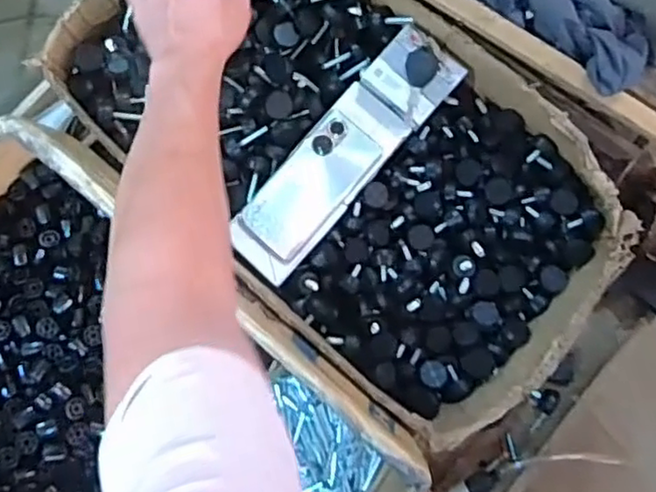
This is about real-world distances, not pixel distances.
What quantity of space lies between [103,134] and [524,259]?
0.469 metres

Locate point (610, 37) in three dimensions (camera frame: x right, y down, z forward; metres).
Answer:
(0.273, -0.202, 0.640)

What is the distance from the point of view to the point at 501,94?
71.9 centimetres

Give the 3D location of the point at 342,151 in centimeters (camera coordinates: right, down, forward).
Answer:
(1.5, -10.6, 73.4)

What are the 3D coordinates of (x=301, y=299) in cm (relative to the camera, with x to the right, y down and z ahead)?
(-2.9, 5.3, 75.1)

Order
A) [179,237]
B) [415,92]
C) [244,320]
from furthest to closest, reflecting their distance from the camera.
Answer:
[415,92]
[244,320]
[179,237]

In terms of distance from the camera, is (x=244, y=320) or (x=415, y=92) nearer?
(x=244, y=320)

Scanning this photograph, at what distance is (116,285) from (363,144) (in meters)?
0.358

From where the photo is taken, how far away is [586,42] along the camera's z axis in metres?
0.632

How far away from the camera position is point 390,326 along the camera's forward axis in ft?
2.453

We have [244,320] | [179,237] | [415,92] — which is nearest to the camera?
[179,237]

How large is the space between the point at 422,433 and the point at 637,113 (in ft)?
1.192

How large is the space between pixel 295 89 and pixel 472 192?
0.740 feet

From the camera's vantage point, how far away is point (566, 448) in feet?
5.071

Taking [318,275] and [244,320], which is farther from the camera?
[318,275]

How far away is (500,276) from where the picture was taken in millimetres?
743

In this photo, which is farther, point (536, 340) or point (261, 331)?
point (536, 340)

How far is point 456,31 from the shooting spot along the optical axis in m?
0.683

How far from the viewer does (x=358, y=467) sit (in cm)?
74.1

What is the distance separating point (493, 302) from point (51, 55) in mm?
527

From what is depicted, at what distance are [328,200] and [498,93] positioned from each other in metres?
0.215

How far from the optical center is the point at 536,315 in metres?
0.741

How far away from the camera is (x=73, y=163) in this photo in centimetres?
63.1
